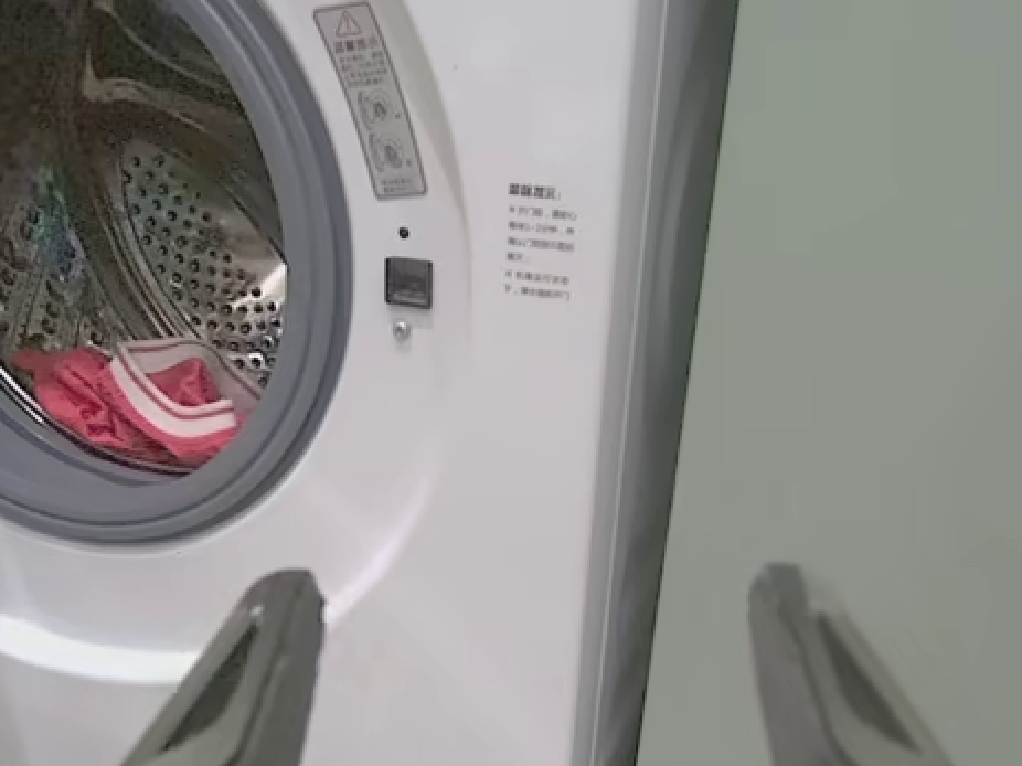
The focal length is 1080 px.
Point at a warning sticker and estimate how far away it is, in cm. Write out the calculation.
Position in the image: (347, 27)
Opposite edges: (341, 4), (406, 197)
Size in the image = √((406 − 341)² + (197 − 4)²) = 204 px
True size ≈ 8.7 cm
Distance = focal length × true size / size in the image = 1080 × 8.7 / 204 = 46.1 cm
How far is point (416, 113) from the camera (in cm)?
48.4
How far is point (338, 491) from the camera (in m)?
0.58
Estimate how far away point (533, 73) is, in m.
0.45
